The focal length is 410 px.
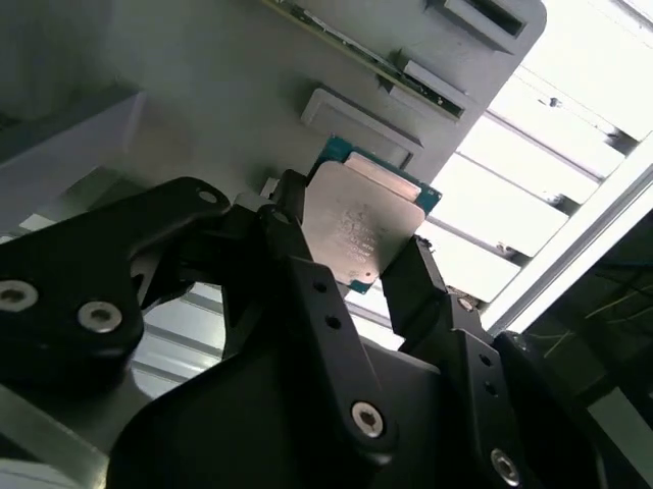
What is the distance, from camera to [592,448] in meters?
0.08

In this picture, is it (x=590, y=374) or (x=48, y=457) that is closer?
(x=48, y=457)

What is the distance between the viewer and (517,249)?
23.7 cm

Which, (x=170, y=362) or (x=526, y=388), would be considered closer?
(x=526, y=388)

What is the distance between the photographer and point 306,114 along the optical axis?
0.18m

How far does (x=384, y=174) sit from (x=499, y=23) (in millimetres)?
78

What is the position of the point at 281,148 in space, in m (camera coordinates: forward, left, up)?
(0.199, 0.022, 0.046)

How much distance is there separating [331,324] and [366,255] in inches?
2.88

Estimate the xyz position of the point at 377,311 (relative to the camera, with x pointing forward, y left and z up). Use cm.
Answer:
(26.3, -3.4, -4.5)

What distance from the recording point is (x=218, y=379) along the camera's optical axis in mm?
66

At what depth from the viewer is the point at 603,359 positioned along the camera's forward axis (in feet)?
4.09

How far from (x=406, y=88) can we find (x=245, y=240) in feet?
0.31

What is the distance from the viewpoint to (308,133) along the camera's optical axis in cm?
19.4

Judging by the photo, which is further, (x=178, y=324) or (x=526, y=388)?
(x=178, y=324)

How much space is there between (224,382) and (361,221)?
8.8 cm

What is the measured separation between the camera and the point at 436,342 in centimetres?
10.5

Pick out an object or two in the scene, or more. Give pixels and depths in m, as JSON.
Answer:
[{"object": "cpu", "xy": [359, 227], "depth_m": 0.144}, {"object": "grey tray", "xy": [205, 83], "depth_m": 0.183}]

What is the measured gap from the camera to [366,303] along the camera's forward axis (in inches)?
10.19
